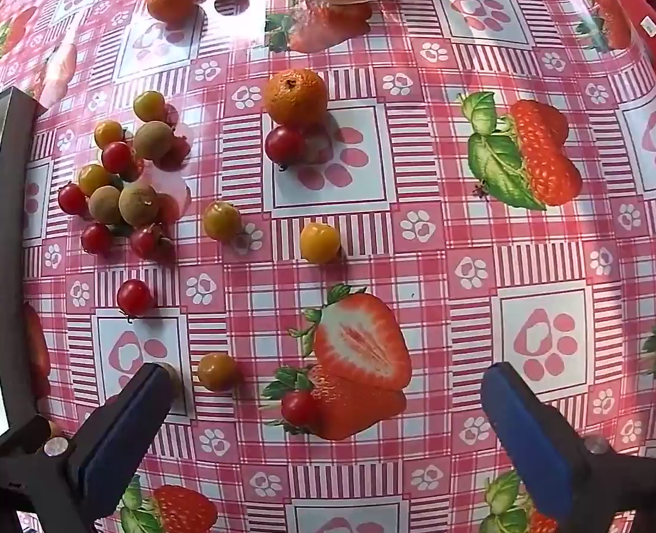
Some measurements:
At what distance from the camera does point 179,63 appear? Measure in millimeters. It's roughly 221mm from the lens.
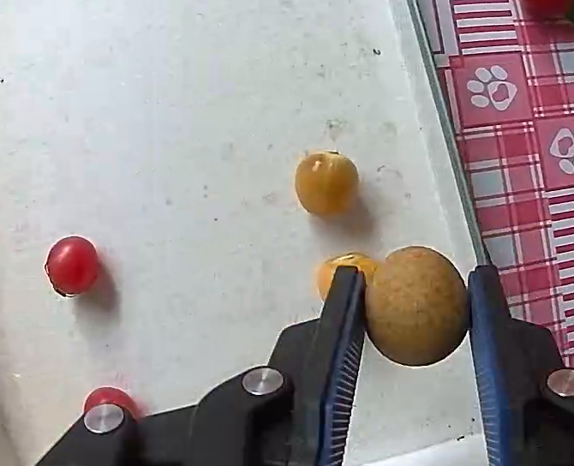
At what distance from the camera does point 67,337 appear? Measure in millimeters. It's roughly 193mm from the lens.
